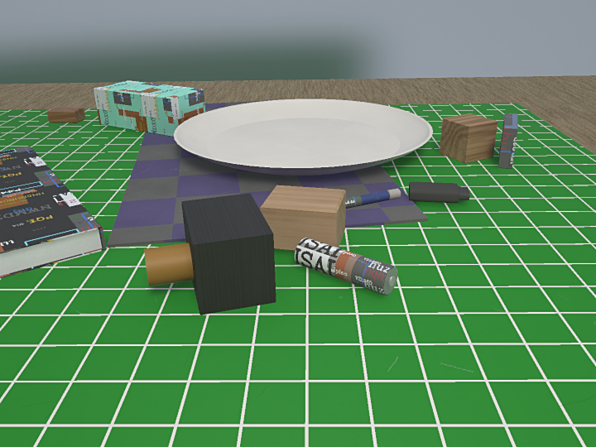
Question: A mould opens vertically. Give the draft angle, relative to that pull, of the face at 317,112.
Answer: approximately 64 degrees

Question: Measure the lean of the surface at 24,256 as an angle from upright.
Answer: approximately 0 degrees

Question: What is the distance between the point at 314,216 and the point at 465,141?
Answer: approximately 24 centimeters

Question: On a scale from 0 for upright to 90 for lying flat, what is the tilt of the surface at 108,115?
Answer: approximately 0 degrees

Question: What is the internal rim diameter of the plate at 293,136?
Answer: approximately 26 centimeters

